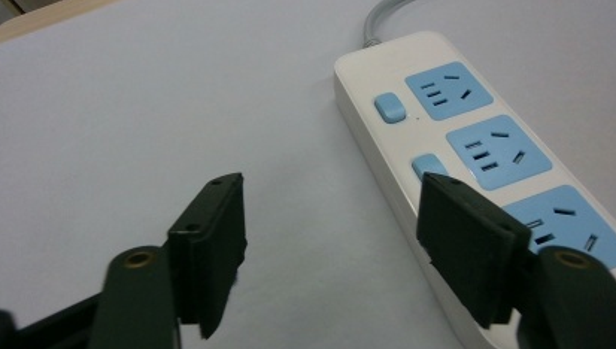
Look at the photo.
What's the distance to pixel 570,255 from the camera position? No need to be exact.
0.06m
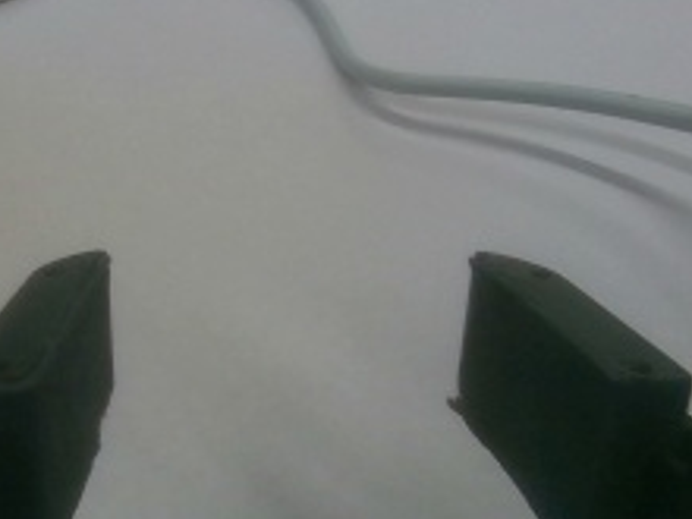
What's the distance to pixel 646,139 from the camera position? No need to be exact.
0.25m
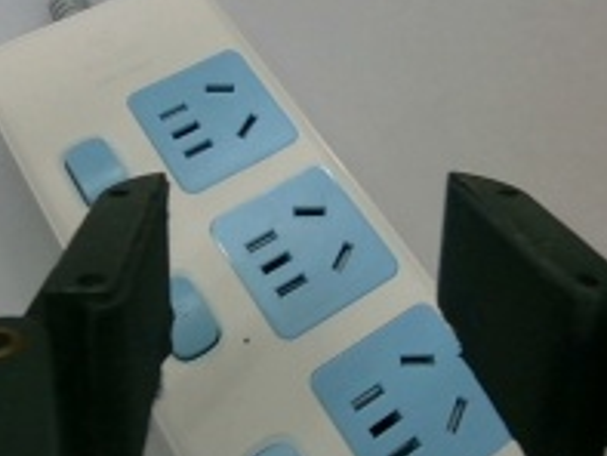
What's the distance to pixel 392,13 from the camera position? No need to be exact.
0.23m
